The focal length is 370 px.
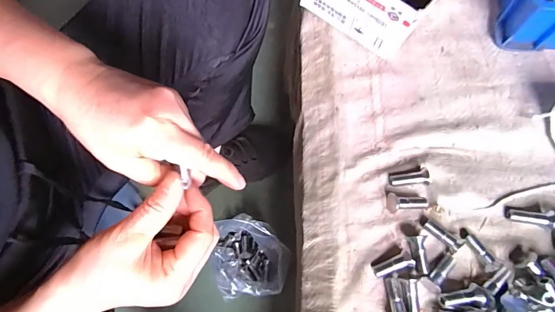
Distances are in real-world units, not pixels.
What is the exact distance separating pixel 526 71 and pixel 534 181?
0.125 meters

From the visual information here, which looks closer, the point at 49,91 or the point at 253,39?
the point at 49,91

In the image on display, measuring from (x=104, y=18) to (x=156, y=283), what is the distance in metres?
0.287

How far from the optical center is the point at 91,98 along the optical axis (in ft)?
0.737

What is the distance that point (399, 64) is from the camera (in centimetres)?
43.8

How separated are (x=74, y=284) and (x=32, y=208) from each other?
4.84 inches

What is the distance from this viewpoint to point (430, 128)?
1.348 ft

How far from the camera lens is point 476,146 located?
414mm

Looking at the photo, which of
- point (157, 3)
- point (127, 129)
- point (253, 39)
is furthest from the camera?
point (253, 39)

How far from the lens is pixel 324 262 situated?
361mm

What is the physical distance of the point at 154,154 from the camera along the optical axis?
233 millimetres

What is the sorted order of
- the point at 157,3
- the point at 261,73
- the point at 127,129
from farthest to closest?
the point at 261,73 > the point at 157,3 > the point at 127,129

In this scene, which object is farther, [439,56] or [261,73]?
[261,73]

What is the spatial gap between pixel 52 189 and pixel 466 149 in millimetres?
417

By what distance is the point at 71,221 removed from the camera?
0.372 metres

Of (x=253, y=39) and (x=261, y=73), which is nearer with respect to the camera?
(x=253, y=39)

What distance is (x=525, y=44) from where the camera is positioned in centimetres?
44.7

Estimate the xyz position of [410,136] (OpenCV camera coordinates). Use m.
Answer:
(0.136, -0.020, 0.403)

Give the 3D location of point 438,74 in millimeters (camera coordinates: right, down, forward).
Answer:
(177, -90, 435)

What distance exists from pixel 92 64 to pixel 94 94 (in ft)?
0.106

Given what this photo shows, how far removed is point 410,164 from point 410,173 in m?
0.015

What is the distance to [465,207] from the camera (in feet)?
1.261

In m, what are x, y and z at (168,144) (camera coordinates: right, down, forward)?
(-0.069, -0.008, 0.229)
